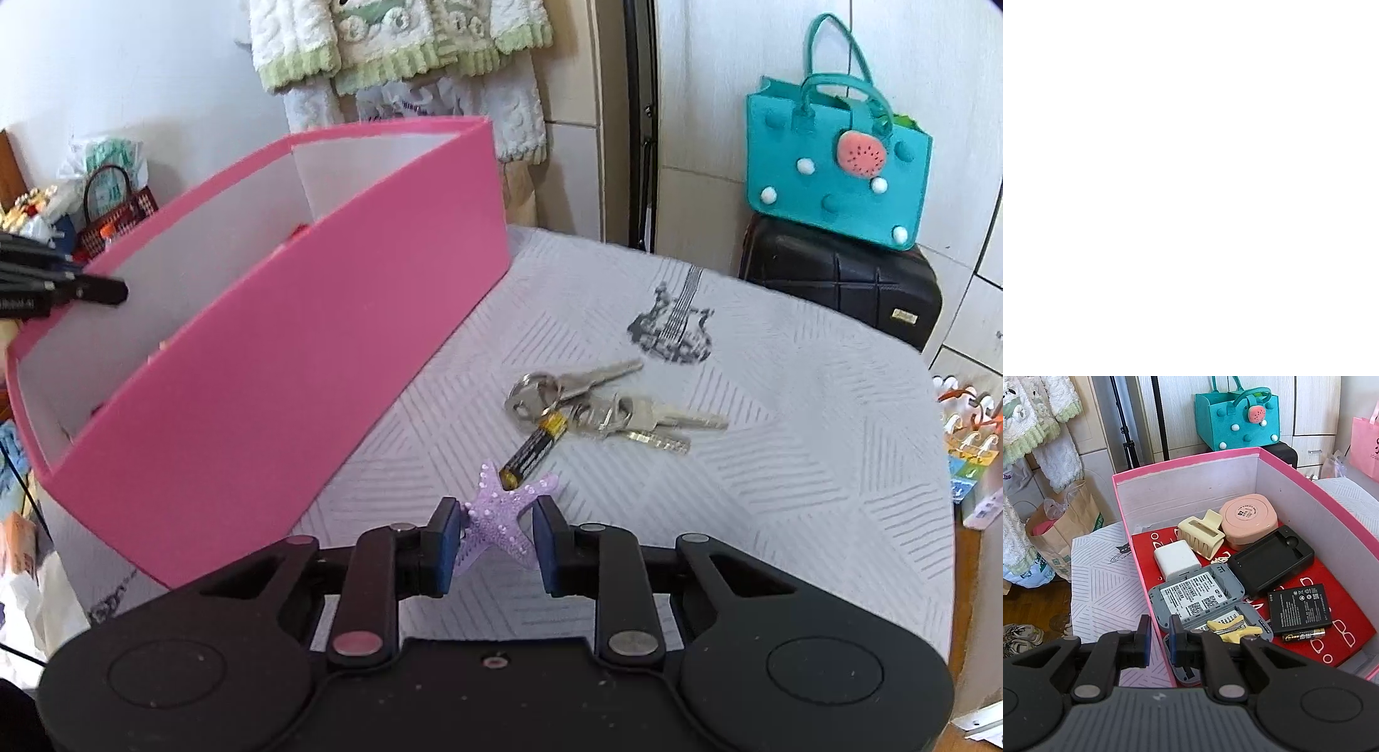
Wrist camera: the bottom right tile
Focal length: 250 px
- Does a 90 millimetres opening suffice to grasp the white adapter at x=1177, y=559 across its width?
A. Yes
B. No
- A
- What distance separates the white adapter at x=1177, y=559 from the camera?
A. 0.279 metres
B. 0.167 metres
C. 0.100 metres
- A
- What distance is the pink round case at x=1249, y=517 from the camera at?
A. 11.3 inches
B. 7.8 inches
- A
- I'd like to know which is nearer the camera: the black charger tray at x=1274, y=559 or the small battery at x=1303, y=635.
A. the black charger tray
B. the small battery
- B
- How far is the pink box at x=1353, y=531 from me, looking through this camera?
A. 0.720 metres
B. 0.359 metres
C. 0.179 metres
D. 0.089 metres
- C
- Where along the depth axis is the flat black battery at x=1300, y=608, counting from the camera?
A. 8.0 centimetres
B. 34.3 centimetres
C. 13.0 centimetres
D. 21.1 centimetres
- D
